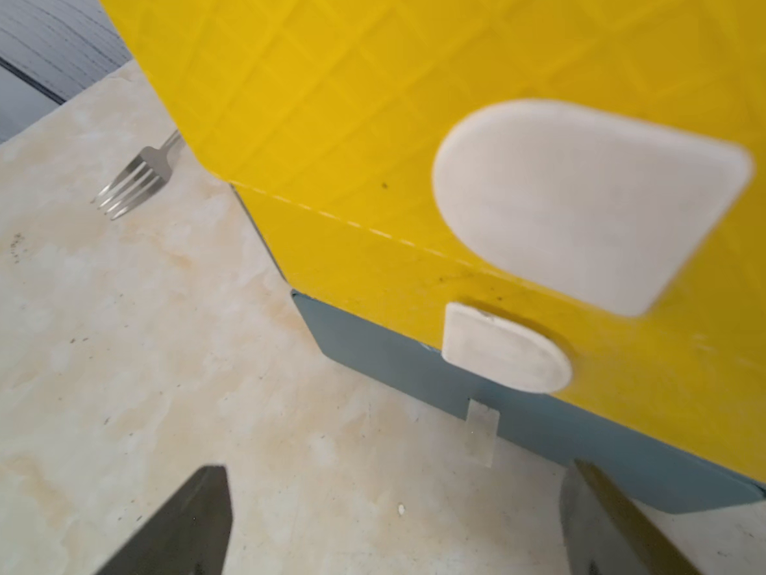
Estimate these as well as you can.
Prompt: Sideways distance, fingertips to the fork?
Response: left: 0.192m

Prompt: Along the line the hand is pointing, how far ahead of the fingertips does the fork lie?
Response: 0.243m

